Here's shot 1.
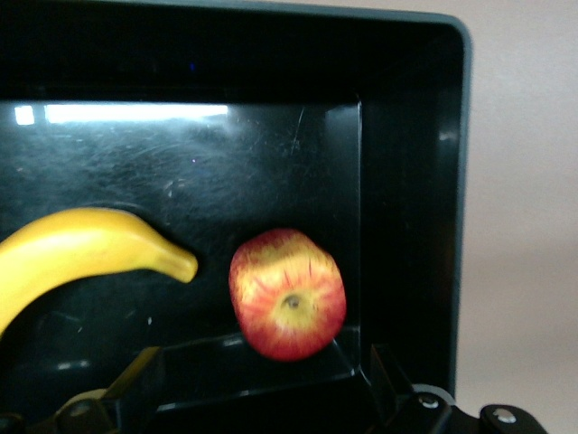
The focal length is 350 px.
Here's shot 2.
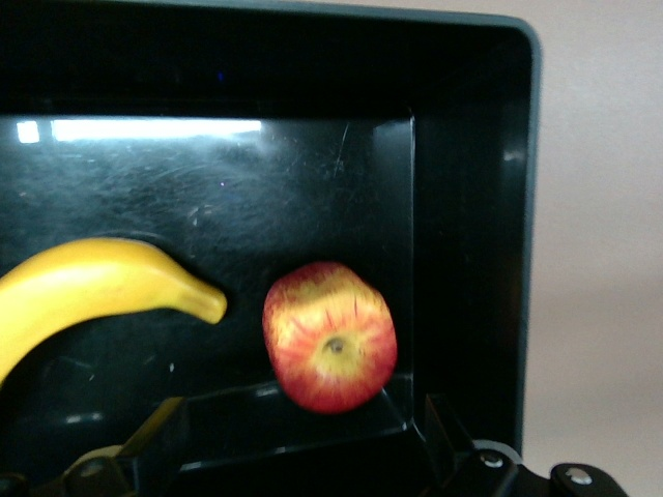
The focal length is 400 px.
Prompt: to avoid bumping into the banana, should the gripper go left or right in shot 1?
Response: right

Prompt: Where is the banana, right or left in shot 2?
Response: left

